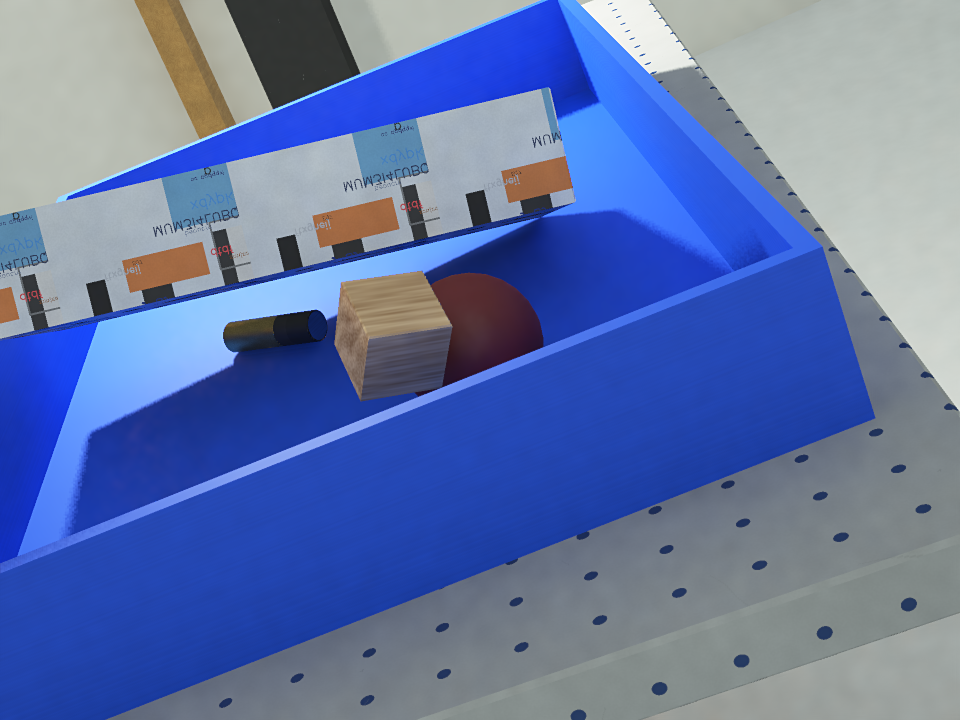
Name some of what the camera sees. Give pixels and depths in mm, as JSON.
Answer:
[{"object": "battery", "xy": [275, 331], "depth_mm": 883}]

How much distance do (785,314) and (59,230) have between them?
345 millimetres

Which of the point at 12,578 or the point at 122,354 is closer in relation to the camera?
the point at 12,578

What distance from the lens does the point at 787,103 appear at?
3415 mm

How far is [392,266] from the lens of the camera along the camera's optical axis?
0.948m

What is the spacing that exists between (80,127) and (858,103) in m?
1.831

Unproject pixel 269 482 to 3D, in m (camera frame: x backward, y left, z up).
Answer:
(-0.575, 0.078, -0.046)

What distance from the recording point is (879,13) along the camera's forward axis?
147.53 inches

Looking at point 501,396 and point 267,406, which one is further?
point 267,406

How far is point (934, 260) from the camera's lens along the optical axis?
2.477 meters

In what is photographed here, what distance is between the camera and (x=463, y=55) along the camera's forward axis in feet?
3.663

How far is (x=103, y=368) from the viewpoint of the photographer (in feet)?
3.219

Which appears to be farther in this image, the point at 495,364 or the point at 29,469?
the point at 29,469

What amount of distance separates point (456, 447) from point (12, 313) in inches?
10.19

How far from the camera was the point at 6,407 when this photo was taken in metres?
0.837

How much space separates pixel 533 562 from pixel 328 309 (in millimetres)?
365

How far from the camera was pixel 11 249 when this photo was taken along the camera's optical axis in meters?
0.718

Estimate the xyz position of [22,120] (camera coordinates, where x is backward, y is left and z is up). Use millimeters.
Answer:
(-3705, 1098, 575)
